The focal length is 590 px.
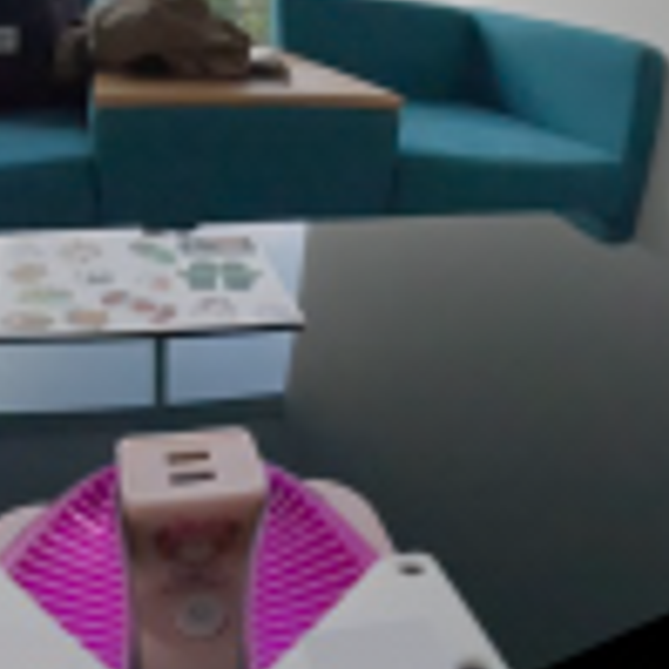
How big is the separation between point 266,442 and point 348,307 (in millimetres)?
151

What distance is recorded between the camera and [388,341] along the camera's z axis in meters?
0.382

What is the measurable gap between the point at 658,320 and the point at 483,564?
31.9cm

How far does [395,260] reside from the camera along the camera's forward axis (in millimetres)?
489

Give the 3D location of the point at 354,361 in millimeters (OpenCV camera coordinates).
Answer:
(13, 16, 358)

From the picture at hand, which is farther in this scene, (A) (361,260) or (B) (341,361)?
(A) (361,260)

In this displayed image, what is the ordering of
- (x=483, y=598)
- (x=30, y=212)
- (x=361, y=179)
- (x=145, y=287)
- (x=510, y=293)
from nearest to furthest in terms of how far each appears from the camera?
1. (x=483, y=598)
2. (x=145, y=287)
3. (x=510, y=293)
4. (x=30, y=212)
5. (x=361, y=179)

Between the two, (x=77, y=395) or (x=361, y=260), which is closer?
(x=77, y=395)

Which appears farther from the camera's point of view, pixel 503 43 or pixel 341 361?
pixel 503 43

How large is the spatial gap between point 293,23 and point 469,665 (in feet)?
4.893

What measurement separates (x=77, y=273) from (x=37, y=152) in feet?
1.512

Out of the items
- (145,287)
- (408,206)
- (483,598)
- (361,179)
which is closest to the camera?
(483,598)

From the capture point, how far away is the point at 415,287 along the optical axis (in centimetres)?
45.0

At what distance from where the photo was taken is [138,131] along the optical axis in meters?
0.722

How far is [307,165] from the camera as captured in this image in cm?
84.0

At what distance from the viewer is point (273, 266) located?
1.486ft

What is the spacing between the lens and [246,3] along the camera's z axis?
8.269 ft

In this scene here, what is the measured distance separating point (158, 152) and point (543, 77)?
1016 millimetres

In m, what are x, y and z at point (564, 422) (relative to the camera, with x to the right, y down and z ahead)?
(0.138, 0.055, 0.329)

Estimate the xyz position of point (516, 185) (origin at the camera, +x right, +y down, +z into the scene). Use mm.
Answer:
(341, -250, 1015)

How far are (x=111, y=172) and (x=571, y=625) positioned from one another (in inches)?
29.55

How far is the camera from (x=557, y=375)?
1.211 ft

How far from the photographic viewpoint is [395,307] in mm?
420
